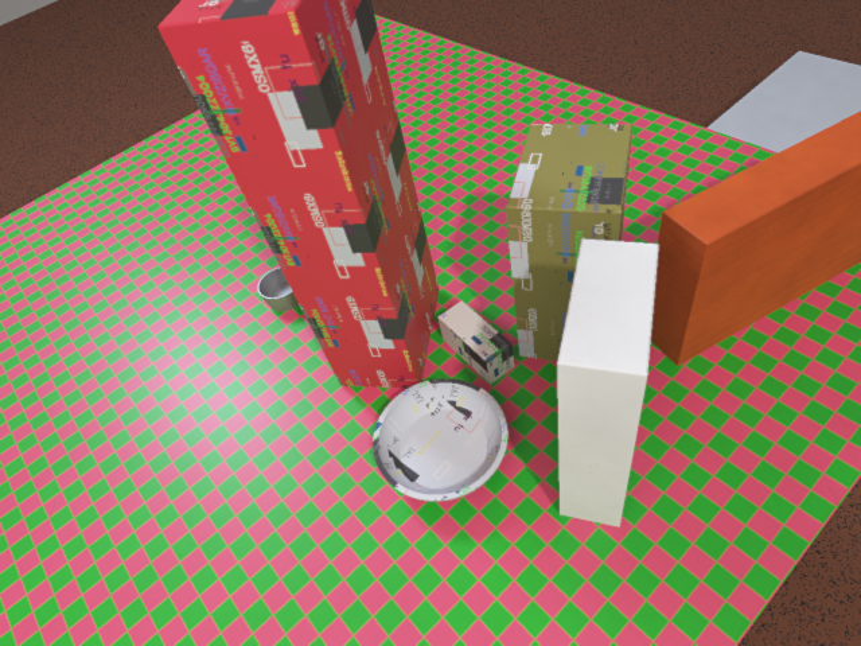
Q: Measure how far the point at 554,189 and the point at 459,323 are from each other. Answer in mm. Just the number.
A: 125
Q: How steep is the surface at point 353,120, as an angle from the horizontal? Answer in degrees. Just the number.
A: 90
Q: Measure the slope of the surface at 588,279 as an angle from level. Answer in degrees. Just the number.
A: 0
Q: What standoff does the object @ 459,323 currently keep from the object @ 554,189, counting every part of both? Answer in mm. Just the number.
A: 8
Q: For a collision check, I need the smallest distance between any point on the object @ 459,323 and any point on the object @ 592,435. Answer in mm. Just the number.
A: 53
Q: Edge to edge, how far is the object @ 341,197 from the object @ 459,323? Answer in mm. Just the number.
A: 10
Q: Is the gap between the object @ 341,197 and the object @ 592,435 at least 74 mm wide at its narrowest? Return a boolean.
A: true
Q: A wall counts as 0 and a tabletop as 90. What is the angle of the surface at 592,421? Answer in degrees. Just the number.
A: 0
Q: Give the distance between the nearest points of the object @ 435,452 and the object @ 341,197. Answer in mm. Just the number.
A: 10
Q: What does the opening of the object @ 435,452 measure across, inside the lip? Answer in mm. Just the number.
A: 76
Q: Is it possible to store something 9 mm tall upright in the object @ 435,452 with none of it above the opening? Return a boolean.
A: true
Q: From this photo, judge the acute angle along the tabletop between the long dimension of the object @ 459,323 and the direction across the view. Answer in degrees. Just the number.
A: 54
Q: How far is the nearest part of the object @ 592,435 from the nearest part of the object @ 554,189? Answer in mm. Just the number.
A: 36
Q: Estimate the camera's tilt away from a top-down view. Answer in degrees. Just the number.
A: 41
